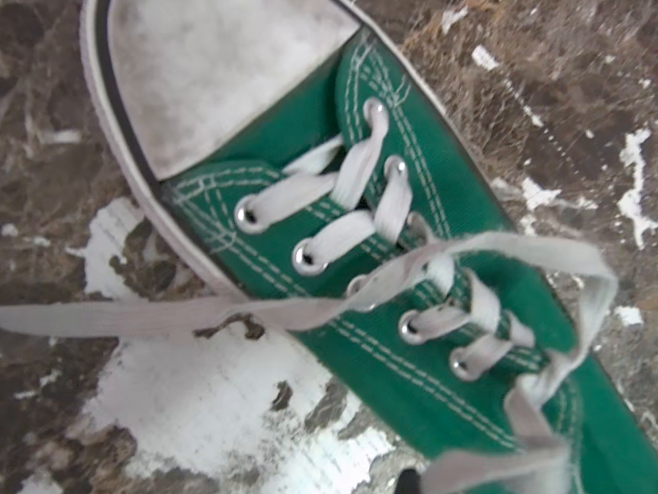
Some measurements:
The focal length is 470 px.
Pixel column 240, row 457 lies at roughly 6.6 inches from the camera.
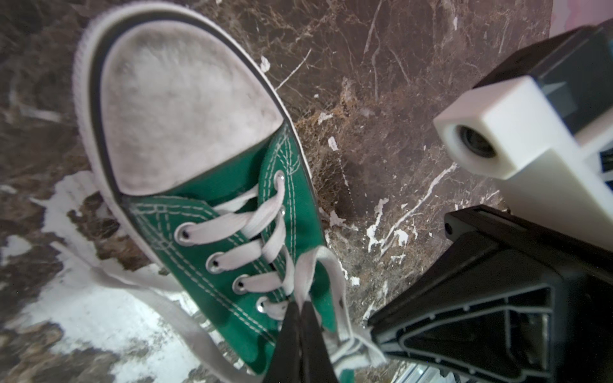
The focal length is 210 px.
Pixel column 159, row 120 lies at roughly 2.9 inches from the camera.
